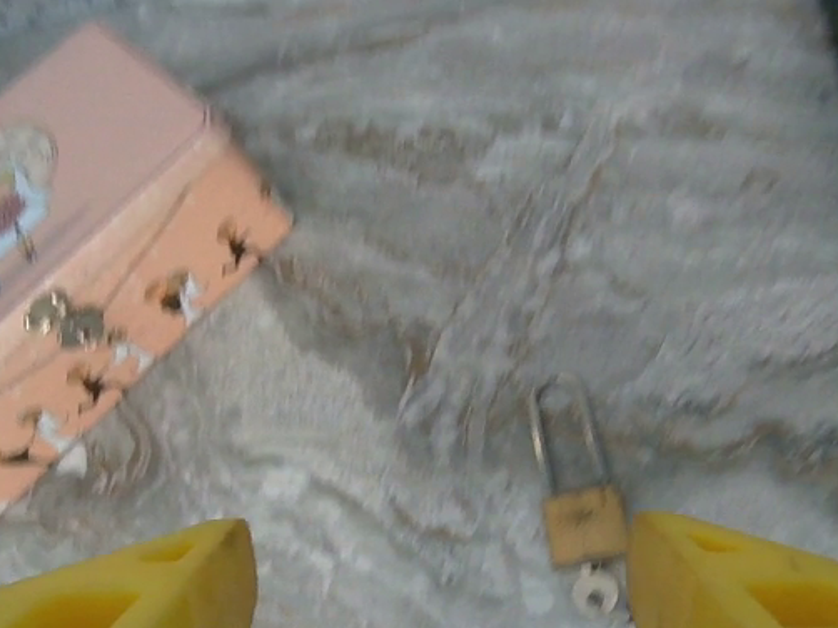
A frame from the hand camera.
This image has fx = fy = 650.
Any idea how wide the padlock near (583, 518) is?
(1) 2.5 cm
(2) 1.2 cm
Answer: 1
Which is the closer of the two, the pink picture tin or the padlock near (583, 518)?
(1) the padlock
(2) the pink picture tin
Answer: 1
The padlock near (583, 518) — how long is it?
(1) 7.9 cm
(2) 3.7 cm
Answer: 1
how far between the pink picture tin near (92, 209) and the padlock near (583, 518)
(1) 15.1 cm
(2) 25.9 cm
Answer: 2
